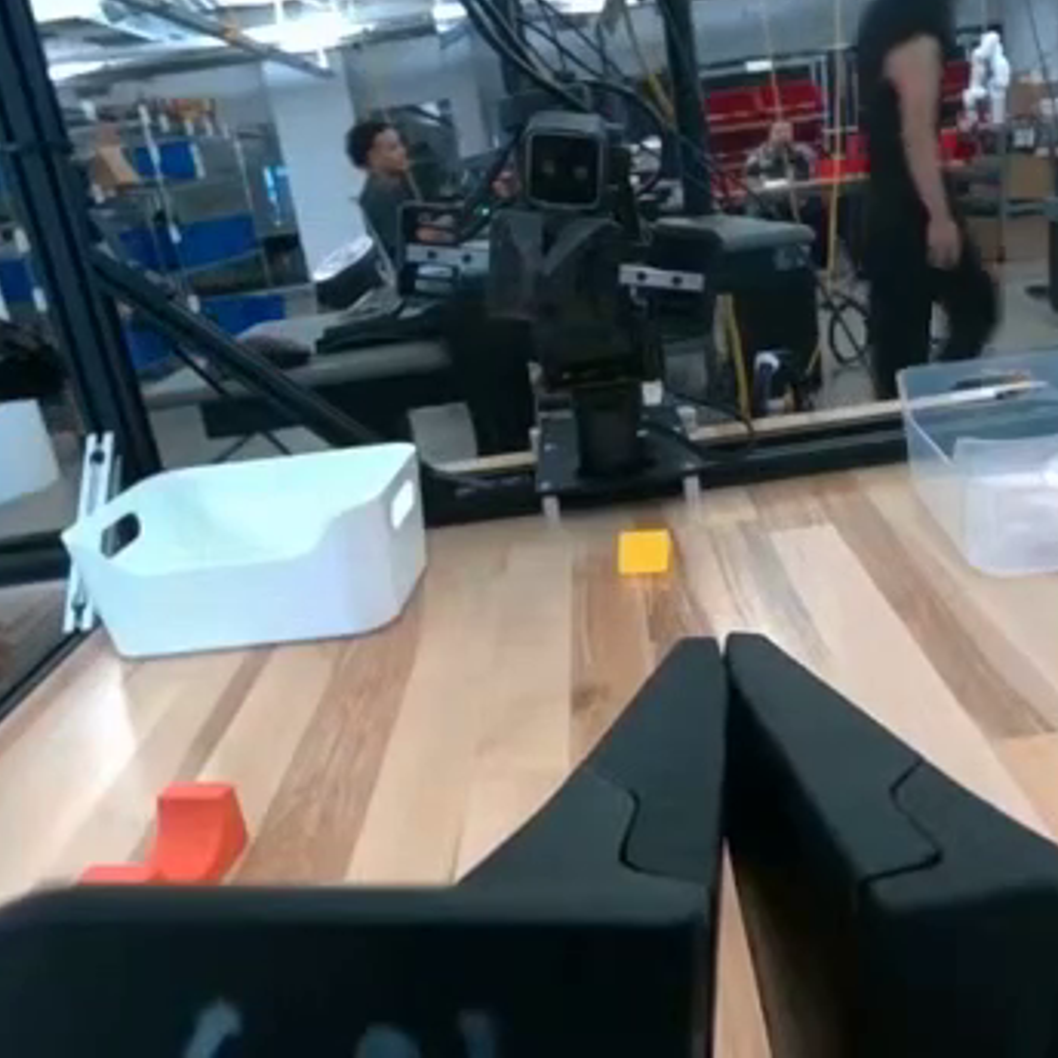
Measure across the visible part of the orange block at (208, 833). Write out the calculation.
Physical size ≈ 3.2 cm
Edge pixels: (158, 833), (244, 833)
Apparent size = 244 - 158 = 86 px
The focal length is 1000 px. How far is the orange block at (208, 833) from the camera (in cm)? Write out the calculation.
Distance from the camera = focal length × physical size / apparent size = 1000 × 3.2 / 86 = 37.2 cm
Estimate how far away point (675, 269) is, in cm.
59.4
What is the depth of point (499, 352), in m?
1.165
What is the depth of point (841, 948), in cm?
6.3
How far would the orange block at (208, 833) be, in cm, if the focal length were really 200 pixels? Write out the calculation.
Distance from the camera = focal length × physical size / apparent size = 200 × 3.2 / 86 = 7.4 cm
